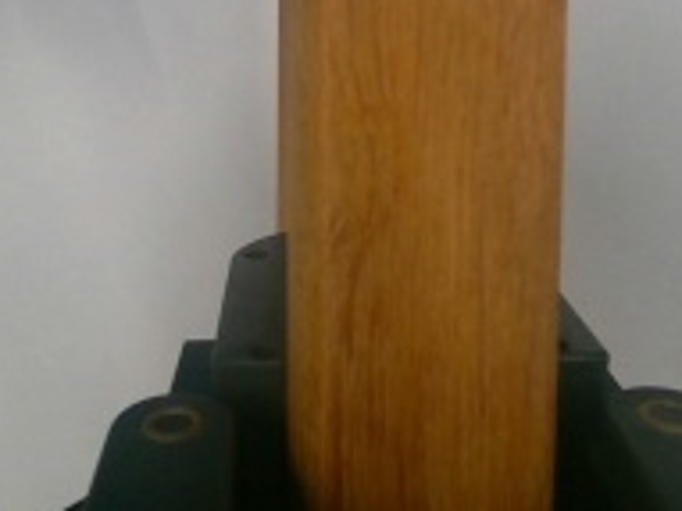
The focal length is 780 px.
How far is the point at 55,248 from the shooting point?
237mm

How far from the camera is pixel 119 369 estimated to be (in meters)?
0.235

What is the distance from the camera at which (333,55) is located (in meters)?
0.069

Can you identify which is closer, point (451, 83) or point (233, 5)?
point (451, 83)

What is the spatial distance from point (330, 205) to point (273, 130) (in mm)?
167

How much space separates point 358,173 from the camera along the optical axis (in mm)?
70

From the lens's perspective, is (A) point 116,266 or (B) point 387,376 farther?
(A) point 116,266

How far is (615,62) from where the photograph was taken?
0.226 meters

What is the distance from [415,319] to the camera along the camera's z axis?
7.2 cm

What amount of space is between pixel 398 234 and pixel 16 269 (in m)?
0.198

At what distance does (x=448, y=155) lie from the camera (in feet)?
0.231

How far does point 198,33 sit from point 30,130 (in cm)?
6.1

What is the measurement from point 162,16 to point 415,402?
196mm

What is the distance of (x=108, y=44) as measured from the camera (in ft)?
0.777

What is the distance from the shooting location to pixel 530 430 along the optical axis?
0.073 metres

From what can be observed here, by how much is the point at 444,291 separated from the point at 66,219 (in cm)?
19.1

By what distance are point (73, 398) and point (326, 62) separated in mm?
195

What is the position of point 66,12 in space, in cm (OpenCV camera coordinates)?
(-8.7, -7.6, 23.8)

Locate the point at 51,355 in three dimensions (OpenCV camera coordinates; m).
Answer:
(-0.090, 0.031, 0.237)

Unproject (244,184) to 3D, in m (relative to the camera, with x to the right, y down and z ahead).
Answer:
(-0.029, -0.022, 0.233)

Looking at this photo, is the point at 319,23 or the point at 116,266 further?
the point at 116,266
